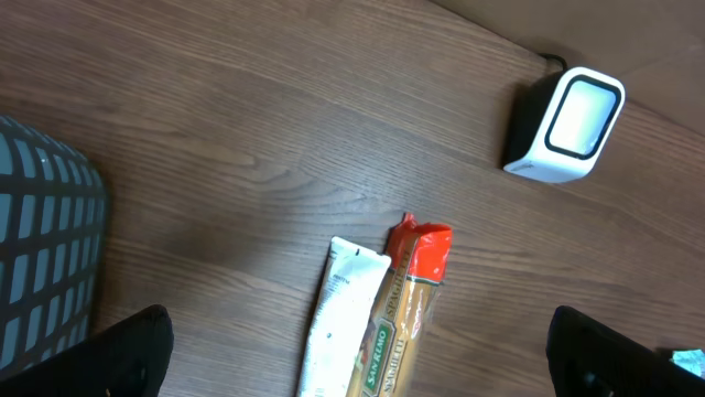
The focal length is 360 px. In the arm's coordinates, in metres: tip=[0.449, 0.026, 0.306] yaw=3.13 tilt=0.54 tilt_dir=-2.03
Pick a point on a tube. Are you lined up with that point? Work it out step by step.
Tube: pixel (356, 266)
Where the gripper would land: (282, 235)
Offset right in the image: about 0.075 m
Offset up in the image: about -0.030 m
Image right, in the arm's axes = (cos(yaw), sin(yaw)) = (cos(3.13), sin(3.13)) = (-1.000, 0.012)
Image up, in the arm's axes = (-sin(yaw), cos(yaw)) = (-0.012, -1.000)
Move = offset right * image right + offset up * image up = 0.075 * (-1.000, 0.012) + (-0.030) * (-0.012, -1.000) = (-0.075, 0.031) m
New position = tip + move = (0.449, 0.026) + (-0.075, 0.031) = (0.374, 0.057) m
Length of the move = sqrt((-0.075)^2 + 0.031^2) = 0.081 m
Lined up (within 0.02 m)? 0.081 >= 0.02, so no
